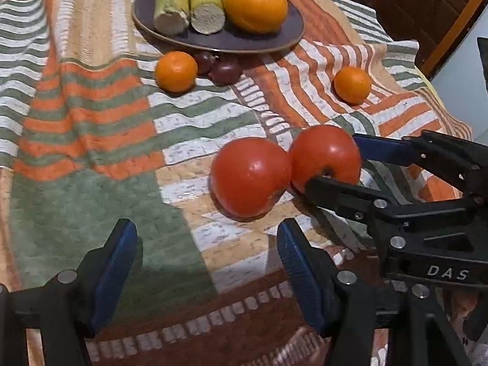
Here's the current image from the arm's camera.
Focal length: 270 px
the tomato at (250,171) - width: 4.2 centimetres
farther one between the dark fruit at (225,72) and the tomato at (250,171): the dark fruit
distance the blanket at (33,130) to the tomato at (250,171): 16.7 centimetres
